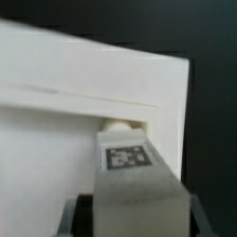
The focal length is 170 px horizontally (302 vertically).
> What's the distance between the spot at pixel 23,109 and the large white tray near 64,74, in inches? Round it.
approx 2 in
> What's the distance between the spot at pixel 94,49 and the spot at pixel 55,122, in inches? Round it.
approx 2 in
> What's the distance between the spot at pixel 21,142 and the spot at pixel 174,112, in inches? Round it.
approx 5 in
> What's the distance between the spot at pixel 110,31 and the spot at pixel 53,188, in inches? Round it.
approx 4 in
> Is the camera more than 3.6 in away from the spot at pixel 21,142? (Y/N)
Y.
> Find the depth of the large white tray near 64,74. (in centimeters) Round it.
Its depth is about 11 cm.
